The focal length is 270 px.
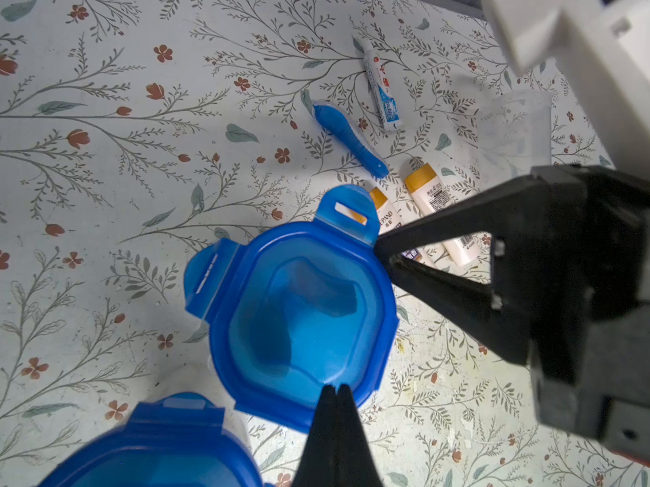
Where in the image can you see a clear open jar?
[514,126]

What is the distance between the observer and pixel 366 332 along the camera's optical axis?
0.399ft

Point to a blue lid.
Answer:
(303,320)

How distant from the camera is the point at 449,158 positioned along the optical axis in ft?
1.178

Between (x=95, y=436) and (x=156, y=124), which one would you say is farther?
(x=156, y=124)

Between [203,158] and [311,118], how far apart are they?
0.122 metres

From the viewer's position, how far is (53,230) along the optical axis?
219mm

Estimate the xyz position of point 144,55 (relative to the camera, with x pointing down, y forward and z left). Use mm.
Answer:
(-166, 261, 169)

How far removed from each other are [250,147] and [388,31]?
0.250m

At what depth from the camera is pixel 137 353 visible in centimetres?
22.3

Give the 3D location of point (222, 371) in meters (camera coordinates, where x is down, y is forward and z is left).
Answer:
(0.046, 0.105, 0.039)

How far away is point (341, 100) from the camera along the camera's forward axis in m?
0.321

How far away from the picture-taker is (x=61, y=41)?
0.794 ft

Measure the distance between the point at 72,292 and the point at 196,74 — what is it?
8.36 inches

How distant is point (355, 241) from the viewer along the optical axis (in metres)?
0.125

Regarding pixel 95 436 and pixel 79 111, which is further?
pixel 79 111

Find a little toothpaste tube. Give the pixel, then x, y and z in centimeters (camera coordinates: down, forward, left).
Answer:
(381,89), at (-17.3, 32.5, -6.8)

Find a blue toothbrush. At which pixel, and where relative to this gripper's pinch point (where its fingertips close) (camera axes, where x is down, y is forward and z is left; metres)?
(349, 139), offset (-0.158, 0.205, -0.025)

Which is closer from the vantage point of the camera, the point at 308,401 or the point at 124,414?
the point at 308,401

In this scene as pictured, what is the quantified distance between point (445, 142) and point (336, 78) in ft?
0.534

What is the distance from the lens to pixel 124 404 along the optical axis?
8.45 inches

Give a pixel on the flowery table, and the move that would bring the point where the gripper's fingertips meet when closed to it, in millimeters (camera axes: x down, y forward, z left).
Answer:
(70, 211), offset (-75, 129, 207)
